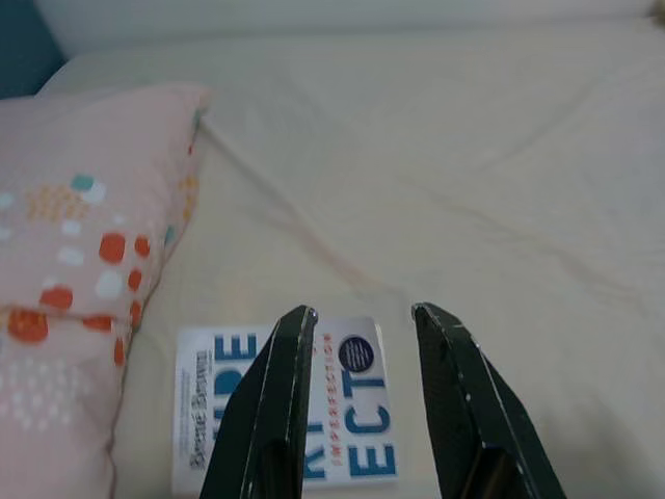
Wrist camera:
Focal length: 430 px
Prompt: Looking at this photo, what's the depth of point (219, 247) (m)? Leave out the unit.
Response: 0.543

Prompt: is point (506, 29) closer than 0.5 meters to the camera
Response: No.

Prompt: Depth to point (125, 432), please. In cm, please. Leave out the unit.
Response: 40.4

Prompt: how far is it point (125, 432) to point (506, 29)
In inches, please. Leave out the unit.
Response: 38.7

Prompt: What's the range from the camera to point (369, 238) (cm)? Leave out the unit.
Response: 53.9

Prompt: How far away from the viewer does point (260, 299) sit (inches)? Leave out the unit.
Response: 19.3

